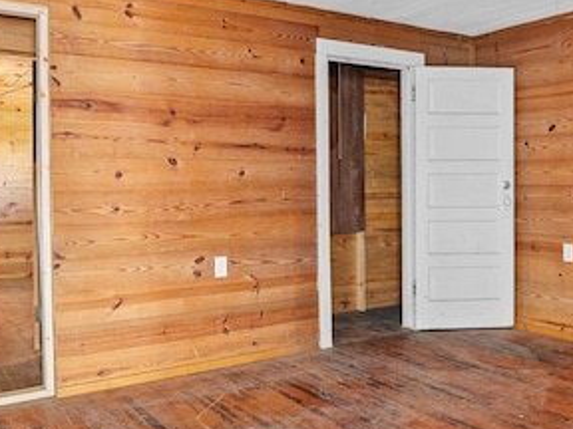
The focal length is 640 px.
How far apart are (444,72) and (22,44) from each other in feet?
9.29

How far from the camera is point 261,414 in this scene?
330cm

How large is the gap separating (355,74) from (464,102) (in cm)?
97

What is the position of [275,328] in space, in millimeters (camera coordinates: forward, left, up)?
(4290, 55, -736)

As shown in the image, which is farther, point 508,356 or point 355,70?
point 355,70

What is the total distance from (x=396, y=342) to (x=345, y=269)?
1204mm

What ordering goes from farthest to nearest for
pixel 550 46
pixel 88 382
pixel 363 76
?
pixel 363 76
pixel 550 46
pixel 88 382

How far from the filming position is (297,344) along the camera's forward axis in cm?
437

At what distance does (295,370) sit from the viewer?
3.99 metres

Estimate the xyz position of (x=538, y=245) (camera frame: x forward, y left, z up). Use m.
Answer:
(4.65, -1.88, -0.23)

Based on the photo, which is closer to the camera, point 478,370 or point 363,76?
point 478,370

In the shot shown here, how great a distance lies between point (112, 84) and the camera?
12.1ft

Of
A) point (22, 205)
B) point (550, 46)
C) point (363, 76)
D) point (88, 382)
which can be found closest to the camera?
point (88, 382)

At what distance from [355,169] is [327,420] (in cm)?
248

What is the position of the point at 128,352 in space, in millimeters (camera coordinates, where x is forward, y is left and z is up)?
(3803, 872, -768)

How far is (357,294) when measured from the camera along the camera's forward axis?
5663 mm

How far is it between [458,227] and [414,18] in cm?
159

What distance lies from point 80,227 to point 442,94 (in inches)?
107

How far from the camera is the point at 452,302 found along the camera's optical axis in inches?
188

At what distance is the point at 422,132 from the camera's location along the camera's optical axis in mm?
4730

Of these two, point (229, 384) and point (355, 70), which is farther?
point (355, 70)

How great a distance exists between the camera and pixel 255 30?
411 cm

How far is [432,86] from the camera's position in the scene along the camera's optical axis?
471 centimetres
